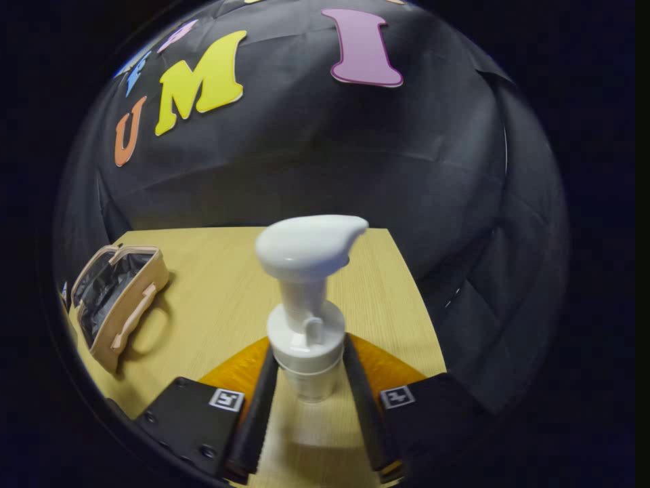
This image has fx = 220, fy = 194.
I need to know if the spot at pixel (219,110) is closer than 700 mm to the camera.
yes
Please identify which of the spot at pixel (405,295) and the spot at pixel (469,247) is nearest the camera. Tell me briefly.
That's the spot at pixel (405,295).
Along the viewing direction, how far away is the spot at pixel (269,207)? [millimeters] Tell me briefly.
Approximately 603 mm.
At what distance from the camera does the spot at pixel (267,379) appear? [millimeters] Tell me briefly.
The depth is 93 mm.
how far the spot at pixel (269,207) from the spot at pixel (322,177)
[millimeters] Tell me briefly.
That's roughly 173 mm.
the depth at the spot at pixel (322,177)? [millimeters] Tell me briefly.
The spot at pixel (322,177) sits about 556 mm away.
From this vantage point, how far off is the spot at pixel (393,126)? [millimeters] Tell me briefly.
The camera is 479 mm from the spot at pixel (393,126).
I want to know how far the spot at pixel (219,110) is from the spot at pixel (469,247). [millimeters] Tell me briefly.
Roughly 896 mm.
